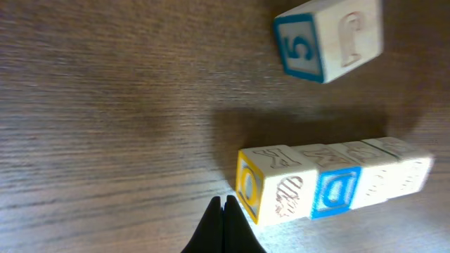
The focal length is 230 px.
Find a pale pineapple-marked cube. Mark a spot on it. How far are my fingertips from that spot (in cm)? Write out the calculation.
Where the fingertips would meet: pixel (223, 207), depth ≈ 9.5 cm
Pale pineapple-marked cube: pixel (416, 159), depth ≈ 13.8 cm
Forward = object depth - fingertip depth = 13.8 - 9.5 = 4.3 cm
Right of the fingertips ≈ 11.7 cm
Down from the fingertips ≈ -1.4 cm
Straight-line distance = sqrt(forward^2 + right^2 + down^2) = sqrt(4.3^2 + 11.7^2 + (-1.4)^2) = 12.5 cm
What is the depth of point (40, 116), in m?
0.09
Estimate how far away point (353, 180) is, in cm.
12.4
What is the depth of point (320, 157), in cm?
12.8
